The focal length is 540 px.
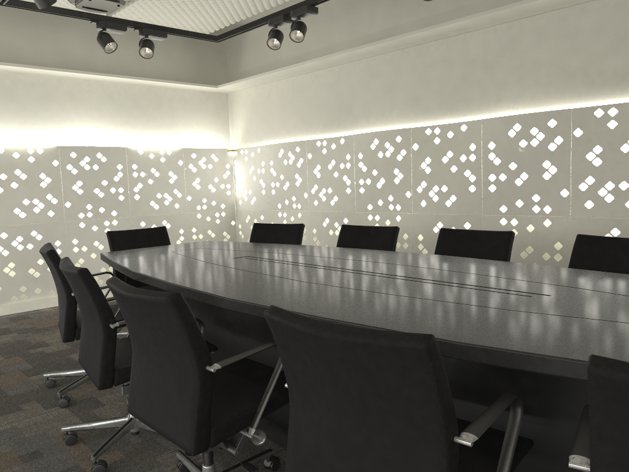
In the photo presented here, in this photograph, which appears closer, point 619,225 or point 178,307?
point 178,307

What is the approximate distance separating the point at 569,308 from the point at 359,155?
3.29 meters

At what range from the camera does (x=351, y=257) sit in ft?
8.61

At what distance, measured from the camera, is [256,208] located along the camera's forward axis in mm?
5633

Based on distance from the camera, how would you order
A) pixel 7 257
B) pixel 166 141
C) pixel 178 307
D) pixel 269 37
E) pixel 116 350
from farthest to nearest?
pixel 166 141 > pixel 7 257 > pixel 269 37 > pixel 116 350 > pixel 178 307

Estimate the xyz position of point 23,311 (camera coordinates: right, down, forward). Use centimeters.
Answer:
(-250, 65, 468)

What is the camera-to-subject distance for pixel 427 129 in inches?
162

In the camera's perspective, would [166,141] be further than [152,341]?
Yes

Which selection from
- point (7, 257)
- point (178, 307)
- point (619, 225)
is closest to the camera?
point (178, 307)

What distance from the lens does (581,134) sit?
3305 millimetres

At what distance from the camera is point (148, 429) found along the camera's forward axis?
85.9 inches

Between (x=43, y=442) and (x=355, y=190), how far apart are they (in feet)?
10.0

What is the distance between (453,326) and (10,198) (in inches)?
166

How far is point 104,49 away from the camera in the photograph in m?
3.39

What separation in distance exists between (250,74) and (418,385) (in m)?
5.13

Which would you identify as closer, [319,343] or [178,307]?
[319,343]

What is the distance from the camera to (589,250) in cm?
234

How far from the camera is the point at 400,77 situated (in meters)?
4.25

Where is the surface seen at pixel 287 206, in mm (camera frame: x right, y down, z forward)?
(-261, -285, 5322)

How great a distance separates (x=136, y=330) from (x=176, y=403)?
258mm

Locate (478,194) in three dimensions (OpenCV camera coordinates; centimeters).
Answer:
(114, -29, 377)

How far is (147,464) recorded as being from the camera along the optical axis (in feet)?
6.65

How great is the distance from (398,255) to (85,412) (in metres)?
1.65
